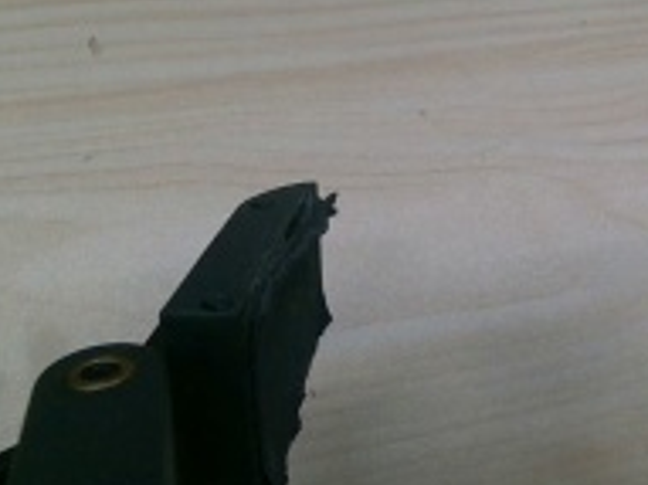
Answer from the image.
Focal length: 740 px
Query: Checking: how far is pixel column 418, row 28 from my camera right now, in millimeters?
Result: 162 millimeters
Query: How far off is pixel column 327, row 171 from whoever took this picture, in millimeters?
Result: 145 millimeters
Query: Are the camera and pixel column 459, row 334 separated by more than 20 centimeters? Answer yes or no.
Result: No
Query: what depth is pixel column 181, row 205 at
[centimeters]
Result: 14.2 centimeters
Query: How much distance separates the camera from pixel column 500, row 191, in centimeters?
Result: 14.0 centimeters
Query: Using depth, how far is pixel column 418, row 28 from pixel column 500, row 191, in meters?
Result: 0.046 meters
